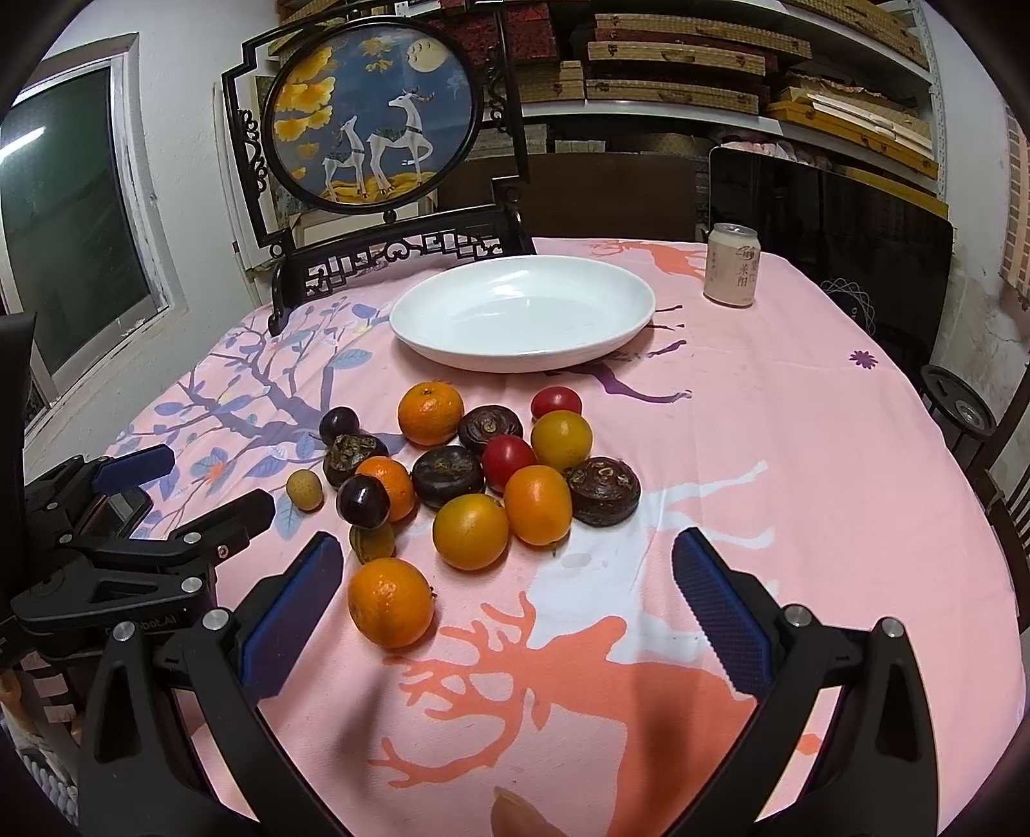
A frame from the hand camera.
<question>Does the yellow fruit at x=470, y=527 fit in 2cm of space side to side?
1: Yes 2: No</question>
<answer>2</answer>
